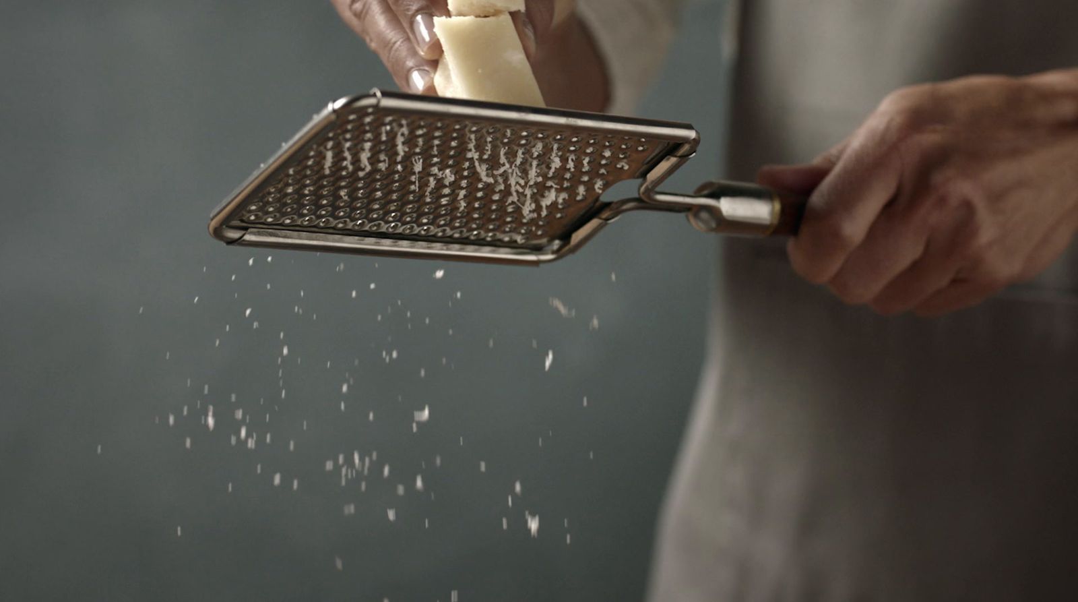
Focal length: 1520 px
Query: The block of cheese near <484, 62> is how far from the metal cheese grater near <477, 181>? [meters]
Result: ~0.051 meters
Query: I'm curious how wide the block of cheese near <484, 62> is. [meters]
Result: Looks like 0.038 meters.
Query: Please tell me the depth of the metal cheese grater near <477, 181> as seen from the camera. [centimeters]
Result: The metal cheese grater near <477, 181> sits about 63.0 centimeters away.
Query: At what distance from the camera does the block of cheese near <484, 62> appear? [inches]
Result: The depth is 24.0 inches.
